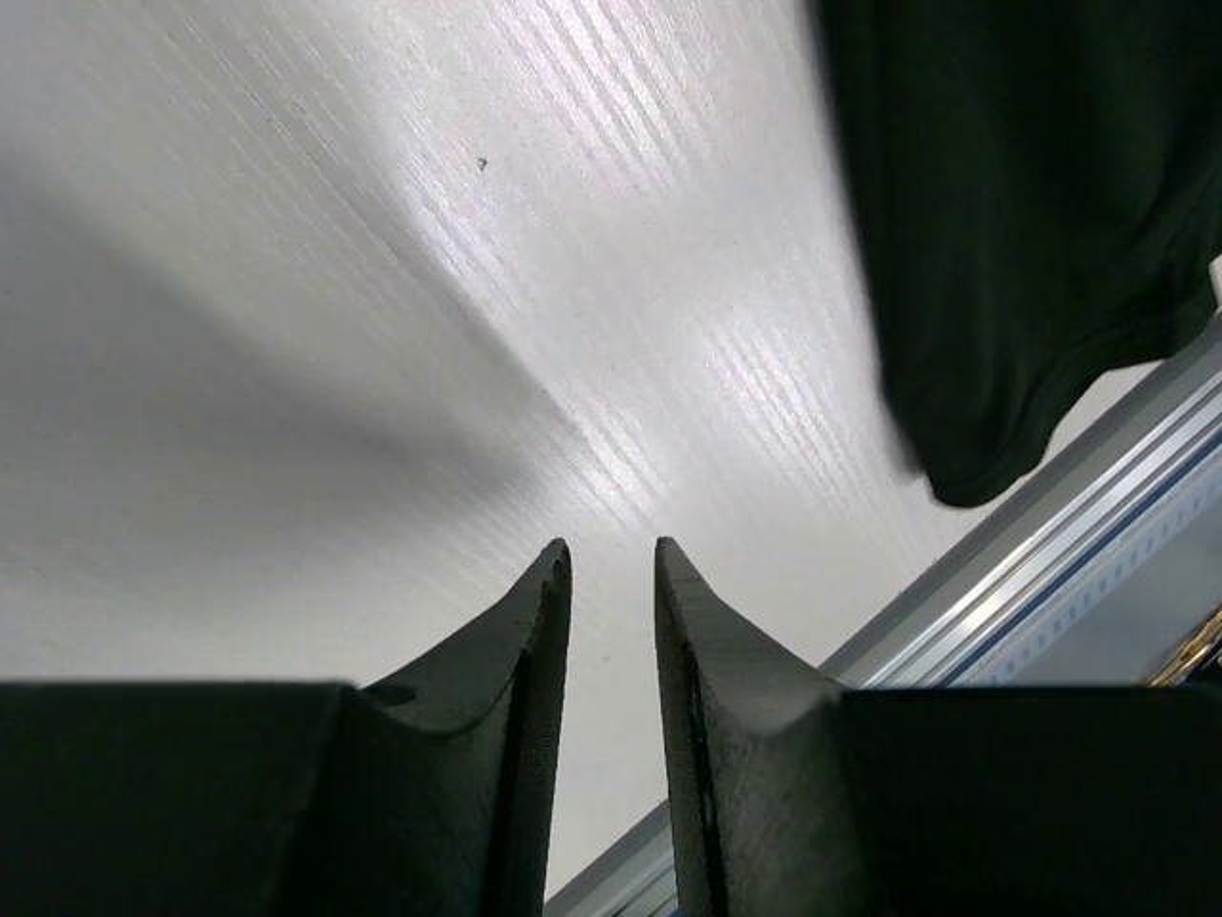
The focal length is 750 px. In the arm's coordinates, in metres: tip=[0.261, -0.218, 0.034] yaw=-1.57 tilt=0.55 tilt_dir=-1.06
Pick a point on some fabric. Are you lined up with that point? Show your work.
Fabric: pixel (1033, 144)
Where the gripper would land: (554, 483)
Error right in the image ~ 0.124 m
Error up in the image ~ 0.061 m
Image right, in the arm's axes = (cos(yaw), sin(yaw)) = (cos(-1.57), sin(-1.57)) = (0.001, -1.000)
Image up, in the arm's axes = (-sin(yaw), cos(yaw)) = (1.000, 0.001)
Move = error right * image right + error up * image up = 0.124 * (0.001, -1.000) + 0.061 * (1.000, 0.001) = (0.061, -0.124) m
New position = tip + move = (0.261, -0.218) + (0.061, -0.124) = (0.322, -0.342) m
Distance to move = sqrt(0.061**2 + (-0.124)**2) = 0.138 m
Lined up (within 0.02 m)? 0.138 >= 0.02, so no
